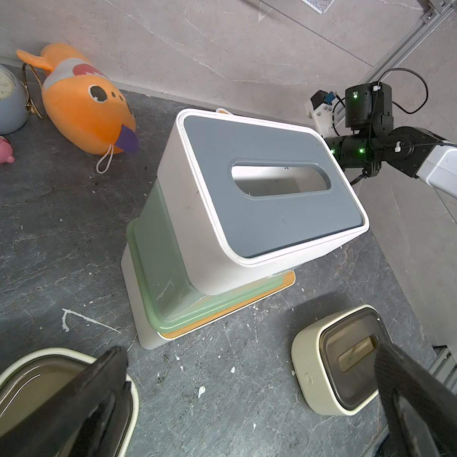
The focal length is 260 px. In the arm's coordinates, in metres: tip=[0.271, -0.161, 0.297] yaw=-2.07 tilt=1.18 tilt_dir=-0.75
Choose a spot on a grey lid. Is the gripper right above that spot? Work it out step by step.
Grey lid: at (268, 222)
Going straight down, the gripper lands at: (138, 399)
Offset right in the picture ≈ 0.030 m
Offset up in the picture ≈ 0.091 m
Picture right, in the arm's axes = (cos(yaw), sin(yaw)) = (cos(-2.07), sin(-2.07)) = (-0.479, -0.878)
Picture up, in the arm's axes = (-sin(yaw), cos(yaw)) = (0.878, -0.479)
Move = offset right × picture right + offset up × picture up = 0.030 × (-0.479, -0.878) + 0.091 × (0.878, -0.479) = (0.066, -0.070) m
Goal = tip + move = (0.271, -0.161) + (0.066, -0.070) = (0.337, -0.231) m
Length of the move = √(0.066² + (-0.070)²) = 0.096 m
Lined up (within 0.02 m)? 0.096 ≥ 0.02, so no
